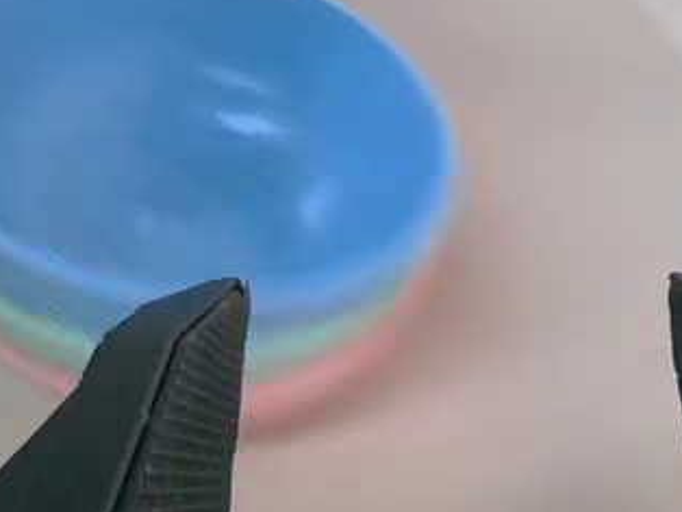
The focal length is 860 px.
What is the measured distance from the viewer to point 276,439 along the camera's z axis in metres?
0.237

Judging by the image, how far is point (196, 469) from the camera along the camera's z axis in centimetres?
7.9

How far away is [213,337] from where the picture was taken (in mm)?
87

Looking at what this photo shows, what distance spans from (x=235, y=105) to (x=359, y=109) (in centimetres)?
4.1

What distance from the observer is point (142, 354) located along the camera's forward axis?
7.8 centimetres

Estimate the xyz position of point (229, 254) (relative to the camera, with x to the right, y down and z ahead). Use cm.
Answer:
(-3.3, -0.1, 25.8)

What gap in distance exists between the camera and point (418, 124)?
0.783 ft

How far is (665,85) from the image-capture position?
1.164ft

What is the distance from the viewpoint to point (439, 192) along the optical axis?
0.710 ft

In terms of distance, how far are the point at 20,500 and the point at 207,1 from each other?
21.3 cm

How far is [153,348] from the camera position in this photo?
0.078 metres

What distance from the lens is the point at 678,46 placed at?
14.68 inches

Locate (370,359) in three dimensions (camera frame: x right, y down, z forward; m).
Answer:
(0.009, 0.030, 0.257)

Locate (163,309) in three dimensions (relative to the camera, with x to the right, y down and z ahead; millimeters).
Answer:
(-18, 5, 89)
